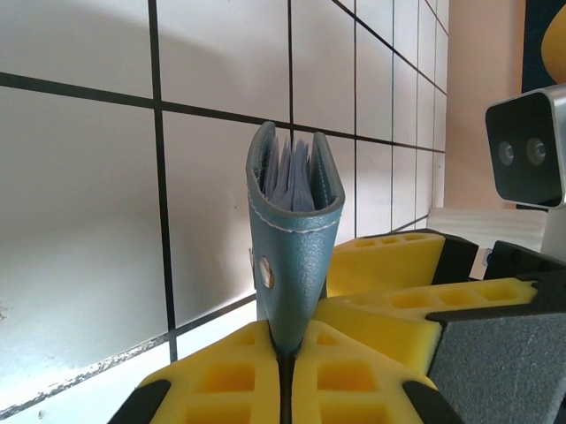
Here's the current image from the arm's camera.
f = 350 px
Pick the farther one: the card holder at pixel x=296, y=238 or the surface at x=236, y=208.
The surface at x=236, y=208.

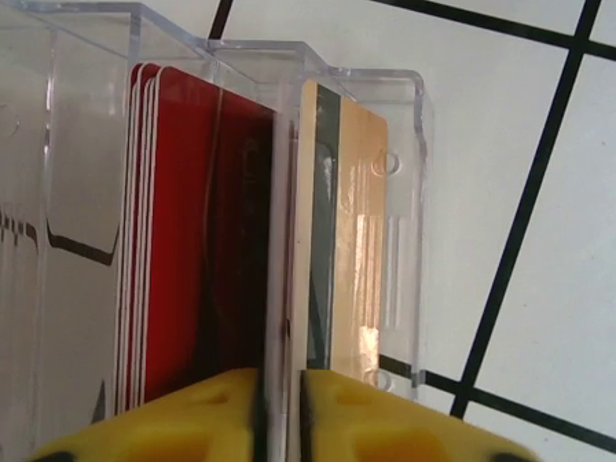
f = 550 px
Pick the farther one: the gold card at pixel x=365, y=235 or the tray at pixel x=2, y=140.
The tray.

